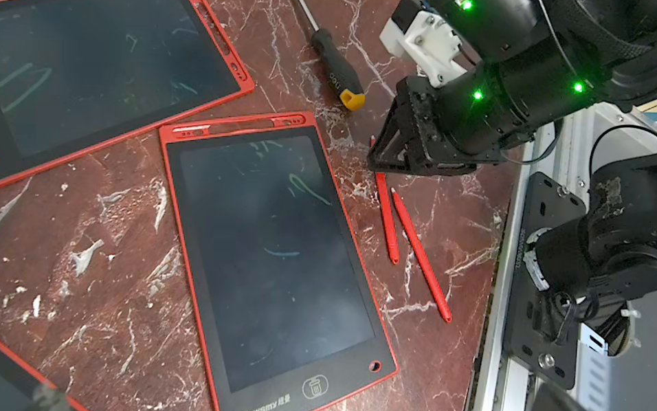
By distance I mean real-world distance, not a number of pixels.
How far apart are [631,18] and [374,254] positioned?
0.246 m

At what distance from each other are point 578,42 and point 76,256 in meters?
0.342

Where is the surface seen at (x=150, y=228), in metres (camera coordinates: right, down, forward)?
(-0.133, 0.015, 0.340)

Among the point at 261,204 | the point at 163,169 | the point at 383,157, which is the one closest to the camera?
the point at 163,169

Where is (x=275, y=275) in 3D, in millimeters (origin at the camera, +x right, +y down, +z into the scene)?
(-42, 49, 367)

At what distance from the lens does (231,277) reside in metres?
0.352

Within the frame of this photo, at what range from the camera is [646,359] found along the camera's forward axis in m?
0.503

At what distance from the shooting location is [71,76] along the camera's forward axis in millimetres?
347

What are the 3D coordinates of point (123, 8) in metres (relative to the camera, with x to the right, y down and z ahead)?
(-0.185, -0.166, 0.386)

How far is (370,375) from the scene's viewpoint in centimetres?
37.5

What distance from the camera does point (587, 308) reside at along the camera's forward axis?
463mm

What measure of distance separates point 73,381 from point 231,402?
10.1 centimetres

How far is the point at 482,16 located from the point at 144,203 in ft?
0.865

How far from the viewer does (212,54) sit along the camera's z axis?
409 mm

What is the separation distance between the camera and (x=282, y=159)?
40.4 cm

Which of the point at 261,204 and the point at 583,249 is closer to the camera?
the point at 261,204

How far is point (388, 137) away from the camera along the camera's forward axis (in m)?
0.394

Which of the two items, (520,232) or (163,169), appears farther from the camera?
(520,232)

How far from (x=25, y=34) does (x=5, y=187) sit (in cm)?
12.3

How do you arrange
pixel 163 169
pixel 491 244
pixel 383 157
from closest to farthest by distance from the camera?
1. pixel 163 169
2. pixel 383 157
3. pixel 491 244

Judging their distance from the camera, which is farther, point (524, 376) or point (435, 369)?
point (524, 376)

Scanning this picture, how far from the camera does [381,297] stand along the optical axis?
0.404 m

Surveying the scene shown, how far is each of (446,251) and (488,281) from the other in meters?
0.049
